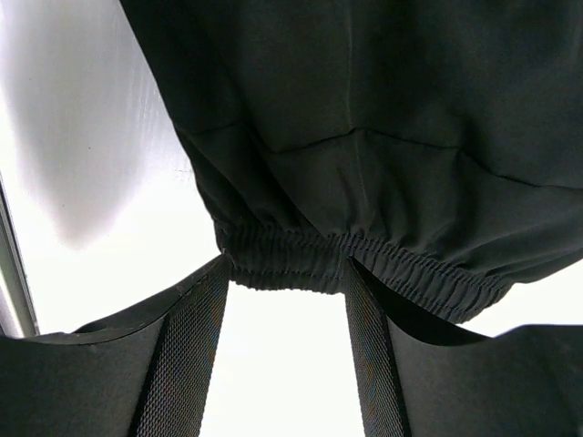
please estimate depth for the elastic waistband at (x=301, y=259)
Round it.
Roughly 17 centimeters.

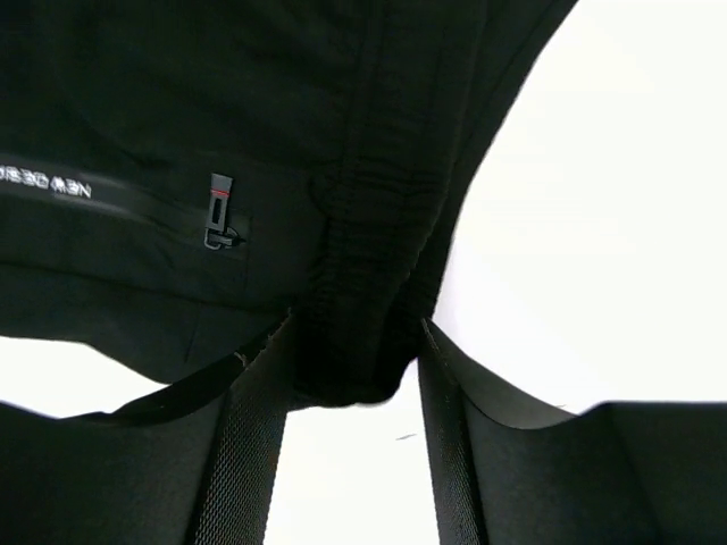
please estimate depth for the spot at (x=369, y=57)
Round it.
Roughly 14 centimeters.

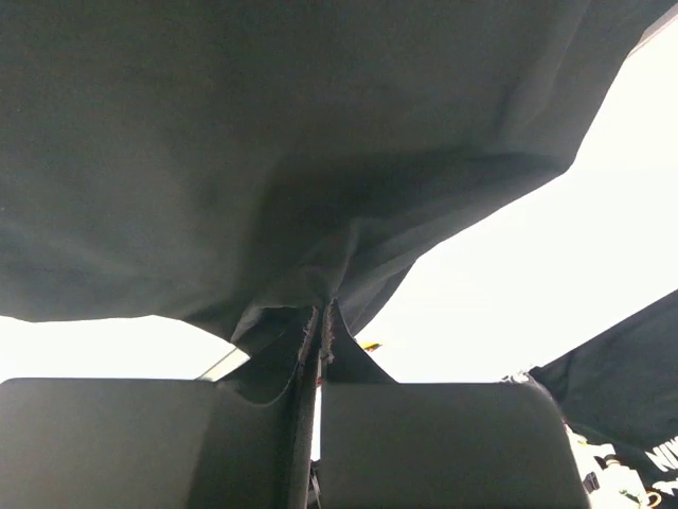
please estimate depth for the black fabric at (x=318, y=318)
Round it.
Roughly 12 centimeters.

